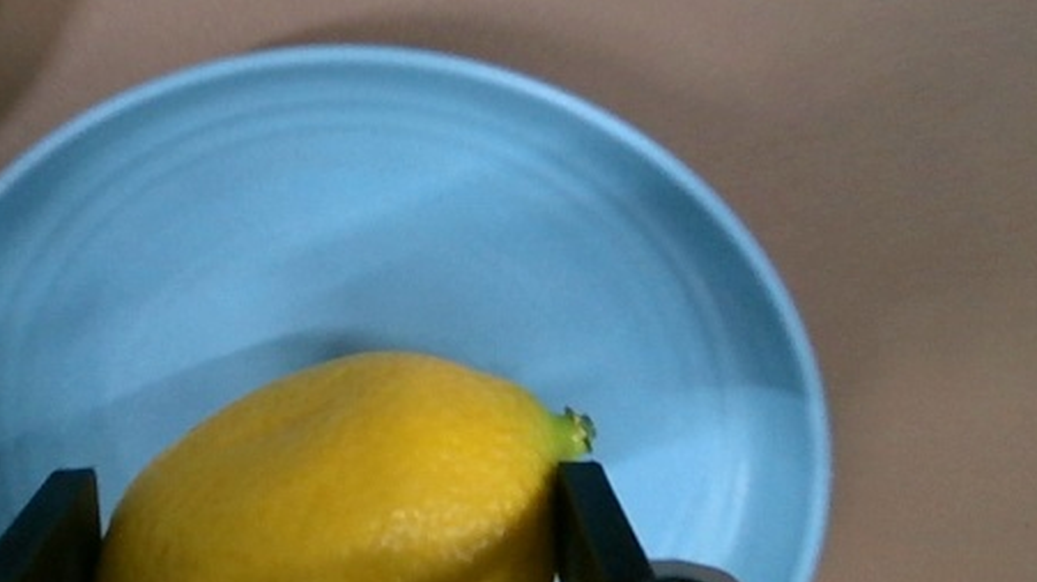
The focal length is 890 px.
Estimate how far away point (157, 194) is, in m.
0.182
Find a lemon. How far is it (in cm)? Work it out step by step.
Position in the image: (325, 541)
Endpoints: (109, 531), (552, 531)
Apparent size = 552 - 109 = 443 px
Real size ≈ 6.9 cm
Depth = focal length × real size / apparent size = 890 × 6.9 / 443 = 13.9 cm
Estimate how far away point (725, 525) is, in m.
0.195
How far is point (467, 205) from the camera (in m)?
0.183
